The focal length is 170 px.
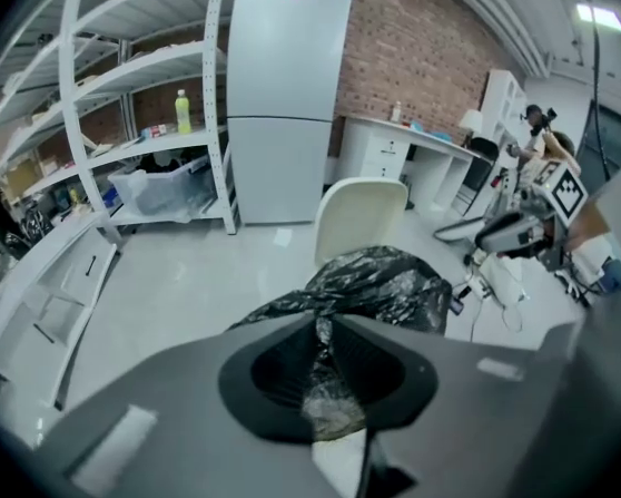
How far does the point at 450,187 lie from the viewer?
1.351 metres

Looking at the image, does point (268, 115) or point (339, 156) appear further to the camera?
point (339, 156)

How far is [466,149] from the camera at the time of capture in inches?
36.94

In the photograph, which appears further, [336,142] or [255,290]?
[336,142]

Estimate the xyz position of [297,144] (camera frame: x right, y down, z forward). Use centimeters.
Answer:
(-7.3, -54.6, 78.1)

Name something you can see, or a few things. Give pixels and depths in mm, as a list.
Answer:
- white chair (362, 216): 297 mm

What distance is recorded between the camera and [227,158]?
0.859m

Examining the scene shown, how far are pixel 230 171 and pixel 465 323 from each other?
5.770 feet

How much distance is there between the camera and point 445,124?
4.217 feet

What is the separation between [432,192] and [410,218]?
0.351m

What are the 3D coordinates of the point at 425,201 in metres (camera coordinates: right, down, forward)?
(1.154, -0.465, 1.424)

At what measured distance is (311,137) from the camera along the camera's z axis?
0.766 metres

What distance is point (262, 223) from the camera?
3.804 ft

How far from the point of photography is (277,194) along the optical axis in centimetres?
97.0

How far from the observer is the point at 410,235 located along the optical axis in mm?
1233

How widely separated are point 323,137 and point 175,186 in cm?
78.9

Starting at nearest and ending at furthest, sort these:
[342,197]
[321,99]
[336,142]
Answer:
[342,197] < [321,99] < [336,142]

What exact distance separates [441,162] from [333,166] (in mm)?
1018
